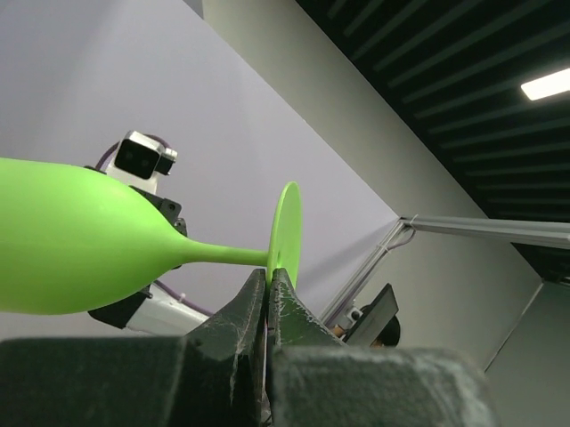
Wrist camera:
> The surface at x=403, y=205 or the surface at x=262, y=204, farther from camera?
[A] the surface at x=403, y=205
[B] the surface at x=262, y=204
[A]
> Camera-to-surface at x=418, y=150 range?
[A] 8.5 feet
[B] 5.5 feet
[A]
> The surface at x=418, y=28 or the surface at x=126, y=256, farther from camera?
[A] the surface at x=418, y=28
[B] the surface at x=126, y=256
[A]
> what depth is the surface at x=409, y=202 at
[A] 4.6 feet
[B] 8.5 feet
[B]
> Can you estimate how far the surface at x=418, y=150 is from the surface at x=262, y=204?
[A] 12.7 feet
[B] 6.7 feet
[B]
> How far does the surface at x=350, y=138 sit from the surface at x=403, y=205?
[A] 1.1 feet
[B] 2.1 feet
[B]
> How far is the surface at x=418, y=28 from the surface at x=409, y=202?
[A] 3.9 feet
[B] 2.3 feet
[A]
